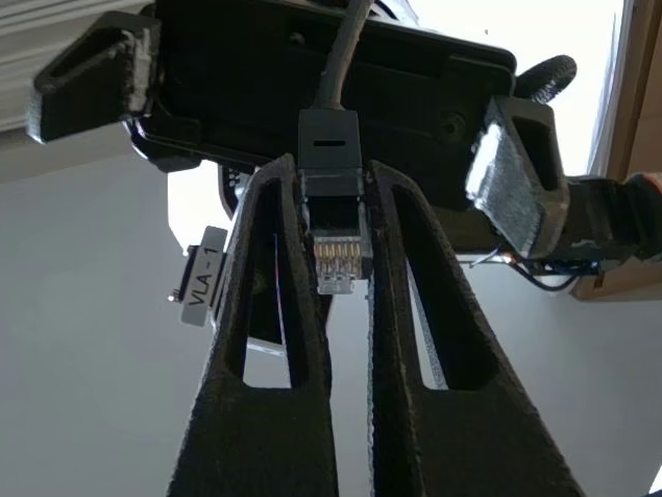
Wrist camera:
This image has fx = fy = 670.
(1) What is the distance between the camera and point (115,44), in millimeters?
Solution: 168
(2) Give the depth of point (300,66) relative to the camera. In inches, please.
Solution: 7.6
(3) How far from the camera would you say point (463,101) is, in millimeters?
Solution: 194
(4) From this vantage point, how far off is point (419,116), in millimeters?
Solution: 196
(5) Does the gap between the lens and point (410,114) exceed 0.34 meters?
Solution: no
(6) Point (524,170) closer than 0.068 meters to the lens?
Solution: no
